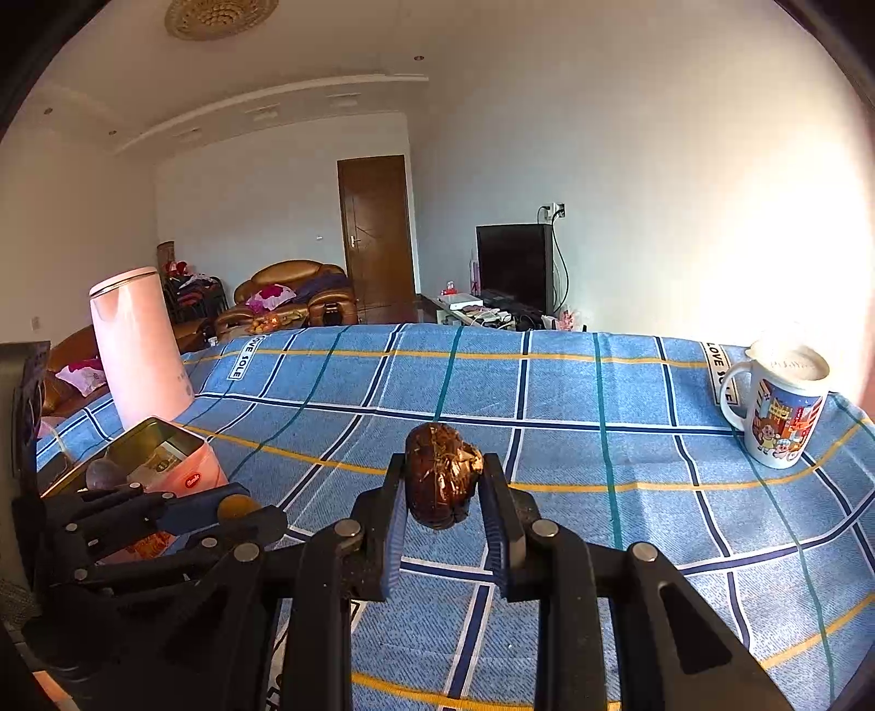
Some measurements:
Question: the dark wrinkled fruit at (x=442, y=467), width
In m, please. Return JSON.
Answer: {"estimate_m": 0.024}

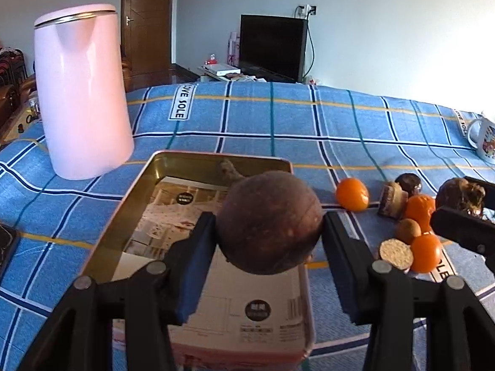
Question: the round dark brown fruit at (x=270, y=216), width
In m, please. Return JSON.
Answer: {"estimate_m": 0.042}

